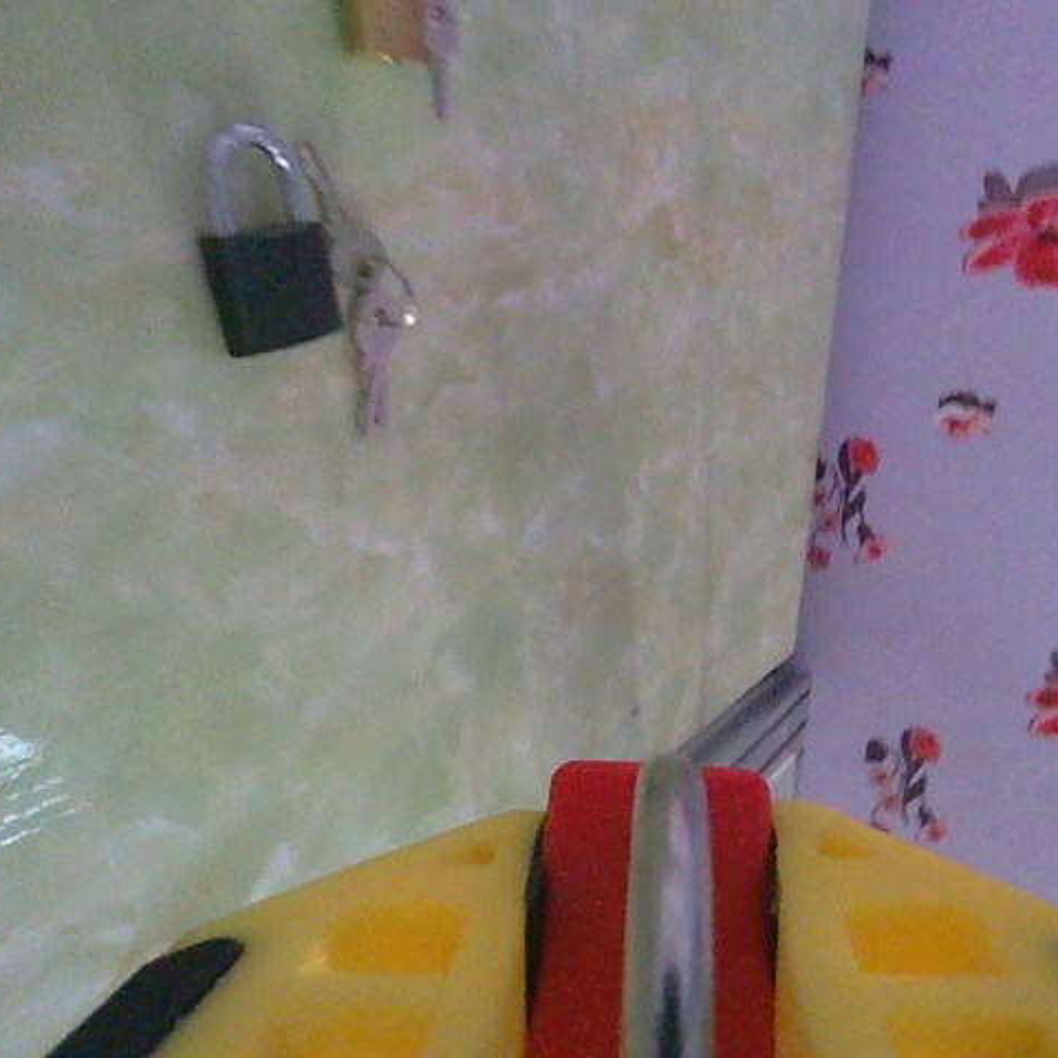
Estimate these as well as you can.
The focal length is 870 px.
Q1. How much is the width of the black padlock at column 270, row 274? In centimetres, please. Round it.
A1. 3 centimetres

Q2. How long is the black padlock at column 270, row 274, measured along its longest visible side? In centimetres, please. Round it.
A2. 5 centimetres

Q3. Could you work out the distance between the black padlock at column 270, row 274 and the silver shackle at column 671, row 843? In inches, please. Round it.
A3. 7 inches

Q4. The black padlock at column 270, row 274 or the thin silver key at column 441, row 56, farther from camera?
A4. the thin silver key

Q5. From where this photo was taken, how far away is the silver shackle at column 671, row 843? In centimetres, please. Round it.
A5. 7 centimetres

